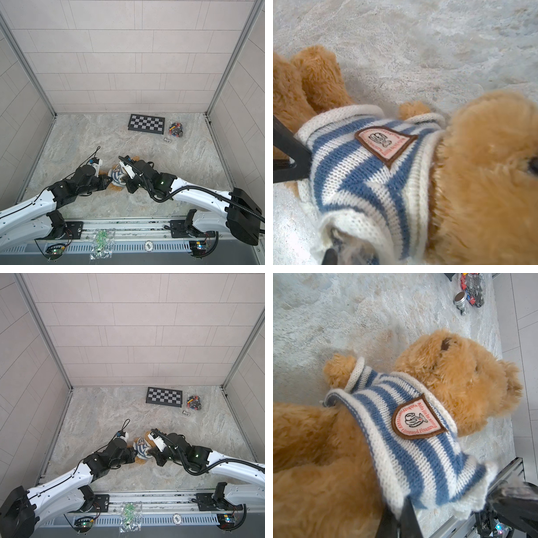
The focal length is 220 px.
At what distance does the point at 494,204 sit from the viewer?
5.18 inches

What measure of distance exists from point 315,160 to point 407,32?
0.806ft

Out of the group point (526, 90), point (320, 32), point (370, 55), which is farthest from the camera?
point (320, 32)

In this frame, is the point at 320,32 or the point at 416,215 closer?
the point at 416,215

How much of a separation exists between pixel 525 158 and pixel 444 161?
3.7cm

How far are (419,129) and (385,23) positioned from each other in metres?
0.226

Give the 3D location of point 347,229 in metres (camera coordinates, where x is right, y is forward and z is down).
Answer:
(-0.028, 0.103, 0.045)

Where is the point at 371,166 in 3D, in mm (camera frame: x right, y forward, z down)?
(-20, 127, 19)

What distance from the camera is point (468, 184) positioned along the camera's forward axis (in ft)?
0.440

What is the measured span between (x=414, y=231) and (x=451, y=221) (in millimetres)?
20

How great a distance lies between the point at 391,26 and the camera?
32.4 cm

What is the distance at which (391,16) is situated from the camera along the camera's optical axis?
331 millimetres

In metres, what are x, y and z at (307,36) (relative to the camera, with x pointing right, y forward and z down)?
(-0.158, 0.325, -0.147)

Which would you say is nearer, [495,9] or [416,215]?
[416,215]

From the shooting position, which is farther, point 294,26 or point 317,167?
point 294,26

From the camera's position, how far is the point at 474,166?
0.136 meters

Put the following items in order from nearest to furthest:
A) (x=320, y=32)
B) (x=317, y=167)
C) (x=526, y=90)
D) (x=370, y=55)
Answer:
(x=317, y=167) → (x=526, y=90) → (x=370, y=55) → (x=320, y=32)

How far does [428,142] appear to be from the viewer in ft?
0.475

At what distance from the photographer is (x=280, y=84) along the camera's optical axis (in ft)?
0.532

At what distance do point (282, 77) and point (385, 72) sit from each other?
0.154 metres

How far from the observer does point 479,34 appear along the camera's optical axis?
1.023 ft

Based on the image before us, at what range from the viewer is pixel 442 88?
0.931ft

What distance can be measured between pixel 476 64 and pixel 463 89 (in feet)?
0.114
